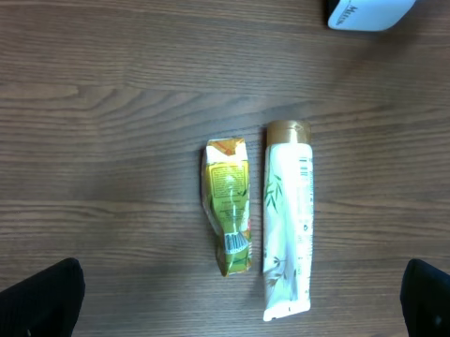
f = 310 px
would the tube seen at x=289, y=154 be more than 12 centimeters across
Write 1 for yes and 0 for no. -> 0
depth of the tube seen at x=289, y=154
(in cm) Roughly is fine. -> 31
